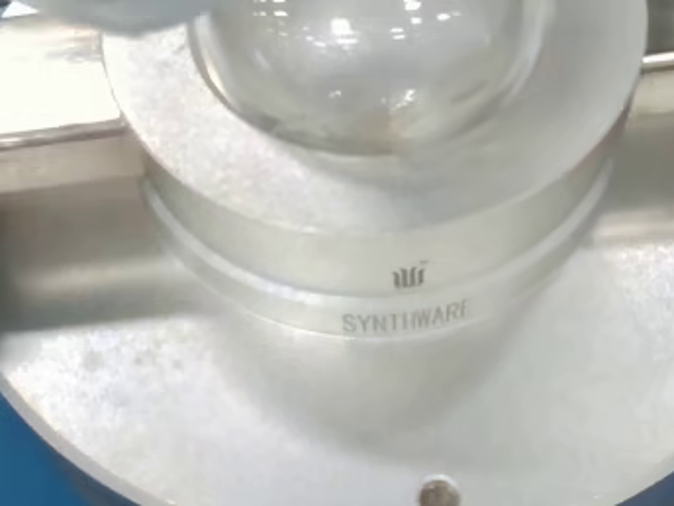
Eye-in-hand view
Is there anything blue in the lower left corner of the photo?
Yes, a blue surface.
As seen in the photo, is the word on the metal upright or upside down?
Upright.
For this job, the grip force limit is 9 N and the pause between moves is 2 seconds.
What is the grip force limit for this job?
9 N.
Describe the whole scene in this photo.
A silvery metal ring stands on a wide, round metal base, with a shiny, clear rounded glass piece set in its opening. The word SYNTHWARE and a small dark logo are marked on the front of the metal. A blue surface shows at the lower corners.
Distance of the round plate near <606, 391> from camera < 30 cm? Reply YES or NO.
YES
